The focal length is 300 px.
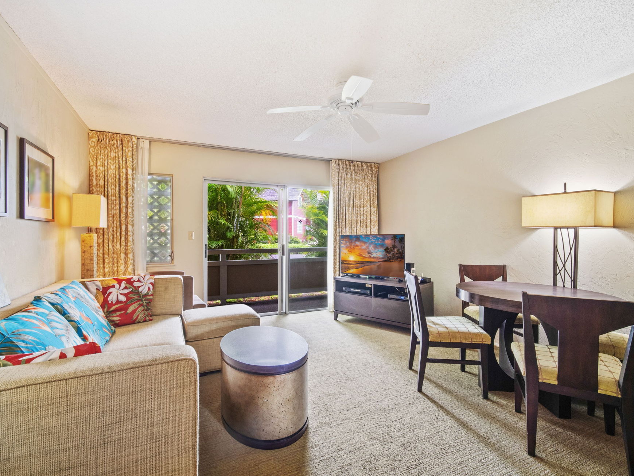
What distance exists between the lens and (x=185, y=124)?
10.9 ft

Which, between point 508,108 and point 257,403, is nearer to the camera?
point 257,403

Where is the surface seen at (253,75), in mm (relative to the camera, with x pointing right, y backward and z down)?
(-499, -2332, -1263)

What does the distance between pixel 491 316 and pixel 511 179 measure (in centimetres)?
166

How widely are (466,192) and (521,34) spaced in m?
2.04

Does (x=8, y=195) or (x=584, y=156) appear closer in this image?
(x=8, y=195)

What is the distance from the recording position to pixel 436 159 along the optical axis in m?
4.14

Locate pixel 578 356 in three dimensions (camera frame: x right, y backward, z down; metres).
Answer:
(1.31, -1.58, 0.59)

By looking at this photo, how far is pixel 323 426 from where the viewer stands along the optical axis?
1.86 metres

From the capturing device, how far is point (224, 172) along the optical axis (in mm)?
4270

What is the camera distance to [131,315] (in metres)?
2.36

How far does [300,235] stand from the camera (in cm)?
488

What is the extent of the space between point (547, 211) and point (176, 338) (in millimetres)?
2980

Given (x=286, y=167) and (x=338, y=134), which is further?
(x=286, y=167)

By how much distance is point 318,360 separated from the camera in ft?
9.43

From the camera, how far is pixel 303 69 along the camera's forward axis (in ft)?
7.41

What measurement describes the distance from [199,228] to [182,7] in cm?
287

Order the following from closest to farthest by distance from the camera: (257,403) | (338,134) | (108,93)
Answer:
(257,403) → (108,93) → (338,134)

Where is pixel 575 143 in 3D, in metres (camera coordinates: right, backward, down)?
(2.26, -2.75, -0.83)

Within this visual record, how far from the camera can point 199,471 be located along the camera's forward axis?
1.48 meters

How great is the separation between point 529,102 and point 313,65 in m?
2.12

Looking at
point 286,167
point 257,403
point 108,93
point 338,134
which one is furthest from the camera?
point 286,167

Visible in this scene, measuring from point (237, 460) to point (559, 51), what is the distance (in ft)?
10.5
